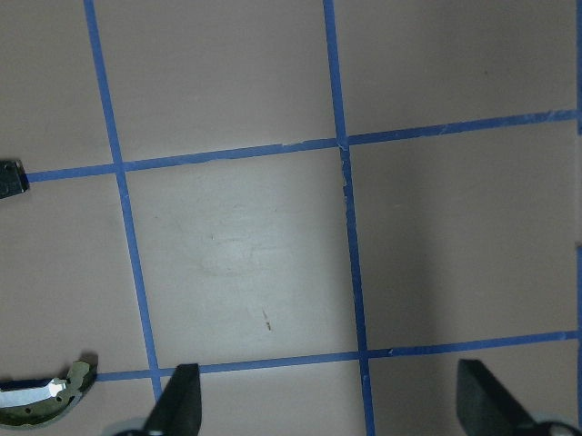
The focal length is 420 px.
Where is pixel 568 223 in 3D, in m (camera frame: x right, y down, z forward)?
(0.290, 0.004, 0.444)

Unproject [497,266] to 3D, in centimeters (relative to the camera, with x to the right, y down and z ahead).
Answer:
(22.0, 5.1, 45.4)

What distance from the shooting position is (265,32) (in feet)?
1.388

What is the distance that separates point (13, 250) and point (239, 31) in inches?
13.63

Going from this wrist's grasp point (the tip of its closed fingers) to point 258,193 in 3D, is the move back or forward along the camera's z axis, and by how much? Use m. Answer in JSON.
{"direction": "forward", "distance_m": 0.290}

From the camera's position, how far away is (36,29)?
43.0 cm

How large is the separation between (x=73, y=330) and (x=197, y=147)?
257 millimetres

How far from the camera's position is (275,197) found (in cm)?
45.0

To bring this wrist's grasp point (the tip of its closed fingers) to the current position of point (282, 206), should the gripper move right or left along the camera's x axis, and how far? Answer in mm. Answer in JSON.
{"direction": "left", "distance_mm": 24}

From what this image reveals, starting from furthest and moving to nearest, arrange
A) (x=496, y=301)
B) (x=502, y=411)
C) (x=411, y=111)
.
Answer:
1. (x=496, y=301)
2. (x=411, y=111)
3. (x=502, y=411)

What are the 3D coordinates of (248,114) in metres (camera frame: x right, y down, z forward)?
(-0.046, -0.109, 0.437)

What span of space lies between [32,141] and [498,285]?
1.724ft

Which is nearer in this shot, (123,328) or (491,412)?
(491,412)

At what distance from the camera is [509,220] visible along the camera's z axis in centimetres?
44.5

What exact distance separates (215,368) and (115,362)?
11.8cm

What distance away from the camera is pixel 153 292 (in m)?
0.473

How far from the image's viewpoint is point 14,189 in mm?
448

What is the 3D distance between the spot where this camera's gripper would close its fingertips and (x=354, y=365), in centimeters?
34.1

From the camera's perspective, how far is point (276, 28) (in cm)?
42.2

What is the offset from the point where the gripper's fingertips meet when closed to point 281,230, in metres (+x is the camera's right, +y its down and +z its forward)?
(-0.025, -0.046, 0.296)

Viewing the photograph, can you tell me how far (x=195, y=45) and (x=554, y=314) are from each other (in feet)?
1.565

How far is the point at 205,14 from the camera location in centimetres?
42.2

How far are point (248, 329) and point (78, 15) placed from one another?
375mm

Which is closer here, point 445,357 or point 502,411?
point 502,411

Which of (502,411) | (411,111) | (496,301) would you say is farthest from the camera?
(496,301)

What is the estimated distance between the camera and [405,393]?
48.2 cm

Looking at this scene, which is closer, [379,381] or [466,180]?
[466,180]
